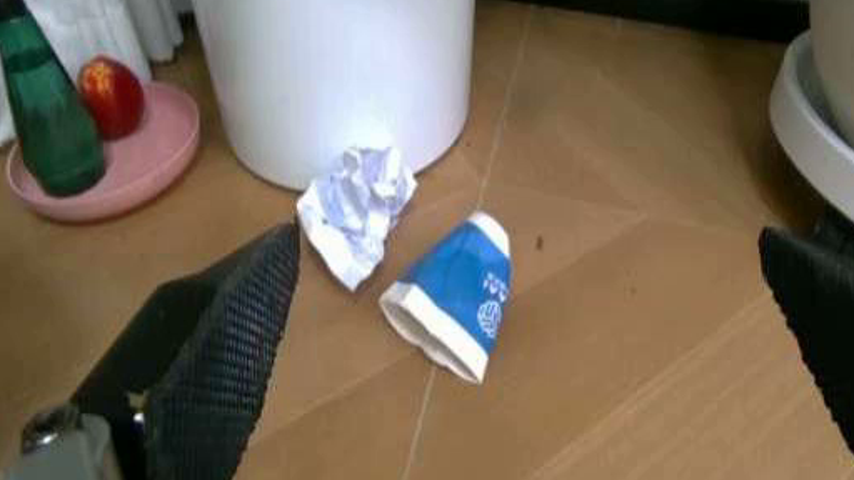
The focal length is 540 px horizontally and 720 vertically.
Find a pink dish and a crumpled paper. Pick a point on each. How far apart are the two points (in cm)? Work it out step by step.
Pink dish: at (127, 169), depth ≈ 65.7 cm
Crumpled paper: at (356, 207), depth ≈ 57.6 cm
Gap in the image plane ≈ 30.4 cm
Depth gap = 65.7 - 57.6 = 8.1 cm
Total distance = √(gap in the image plane² + depth gap²) = √(30.4² + 8.1²) = 31.5 cm
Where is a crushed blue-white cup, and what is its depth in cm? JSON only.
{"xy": [449, 297], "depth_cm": 51.4}
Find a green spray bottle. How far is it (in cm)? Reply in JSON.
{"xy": [35, 94], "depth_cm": 58.5}
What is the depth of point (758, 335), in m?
0.553
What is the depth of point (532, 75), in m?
0.850
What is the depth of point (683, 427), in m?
0.488
